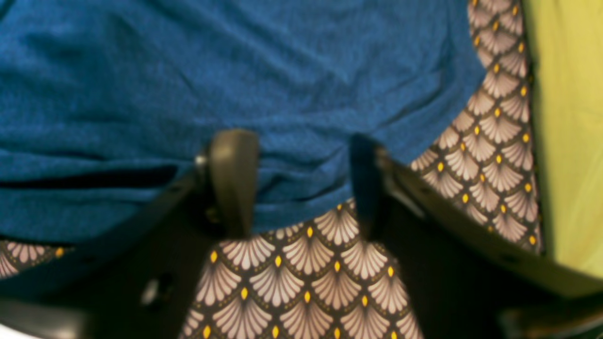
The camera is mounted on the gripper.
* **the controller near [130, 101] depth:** not in the image
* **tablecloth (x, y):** [306, 273]
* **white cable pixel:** white cable not visible
